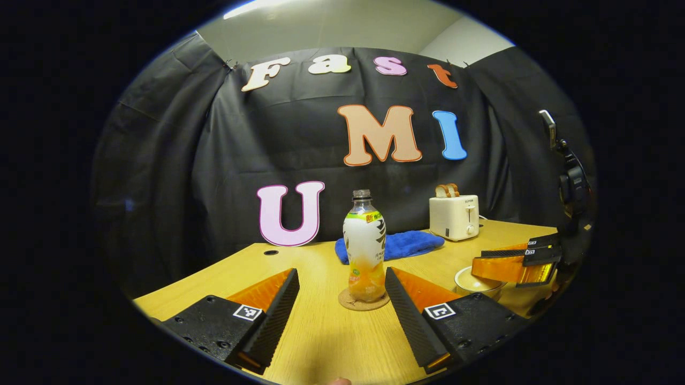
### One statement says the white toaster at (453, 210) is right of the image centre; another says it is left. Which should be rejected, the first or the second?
The second.

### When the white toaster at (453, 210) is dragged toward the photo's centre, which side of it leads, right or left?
Left.

